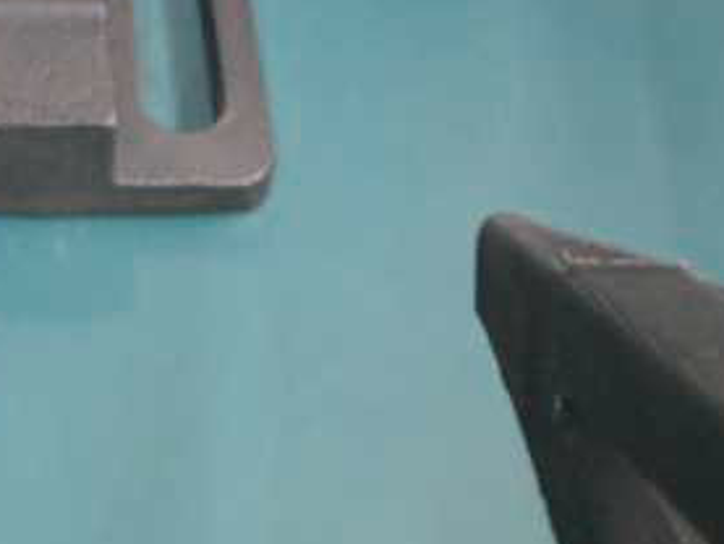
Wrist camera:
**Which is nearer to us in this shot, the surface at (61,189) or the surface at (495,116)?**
surface at (61,189)

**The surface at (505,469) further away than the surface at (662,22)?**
No

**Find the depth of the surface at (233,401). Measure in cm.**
29.6

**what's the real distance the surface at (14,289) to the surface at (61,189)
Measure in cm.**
2.0

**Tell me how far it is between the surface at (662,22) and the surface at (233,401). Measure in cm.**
14.6

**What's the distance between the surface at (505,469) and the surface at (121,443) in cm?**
6.8

